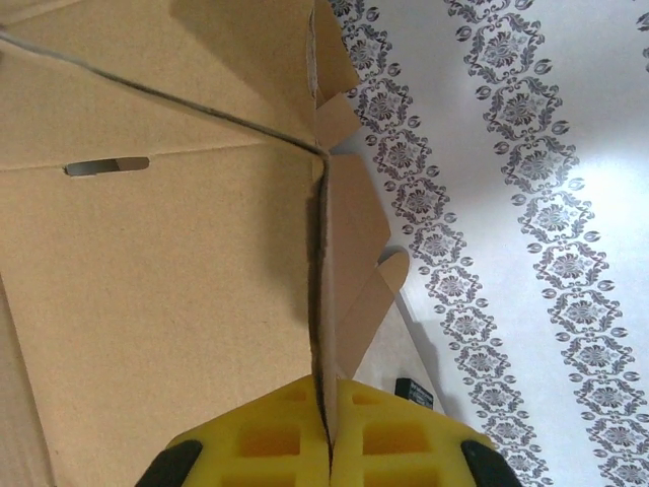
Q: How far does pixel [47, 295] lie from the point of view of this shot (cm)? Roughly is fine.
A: 16 cm
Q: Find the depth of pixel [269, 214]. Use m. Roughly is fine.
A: 0.11 m
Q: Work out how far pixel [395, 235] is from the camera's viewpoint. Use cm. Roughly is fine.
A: 52 cm
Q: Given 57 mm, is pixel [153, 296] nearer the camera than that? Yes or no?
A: No
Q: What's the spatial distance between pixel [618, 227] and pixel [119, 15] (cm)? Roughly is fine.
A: 45 cm
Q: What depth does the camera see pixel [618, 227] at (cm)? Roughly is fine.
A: 40 cm
